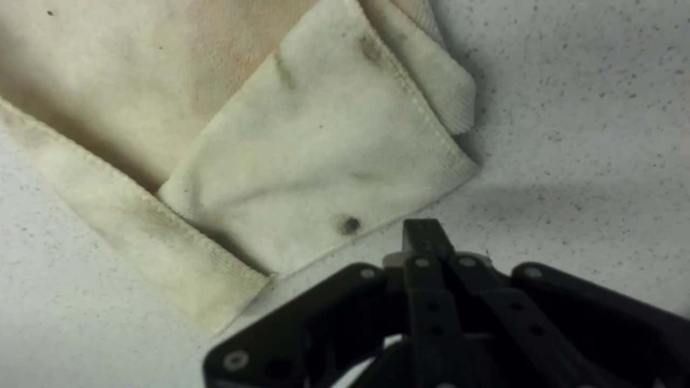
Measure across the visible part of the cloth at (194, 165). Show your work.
Actual span ≈ 25.6 cm
Endpoints: (35, 165), (473, 165)
Apparent span = 473 − 35 = 438 px
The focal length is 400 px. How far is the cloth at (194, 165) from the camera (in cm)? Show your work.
Distance from the camera = focal length × actual span ÷ apparent span = 400 × 25.6 ÷ 438 = 23.4 cm
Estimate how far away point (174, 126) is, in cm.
21.9
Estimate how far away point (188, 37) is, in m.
0.192
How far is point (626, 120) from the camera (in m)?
0.190
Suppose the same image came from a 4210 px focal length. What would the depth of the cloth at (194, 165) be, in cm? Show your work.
Distance from the camera = focal length × actual span ÷ apparent span = 4210 × 25.6 ÷ 438 = 246.1 cm
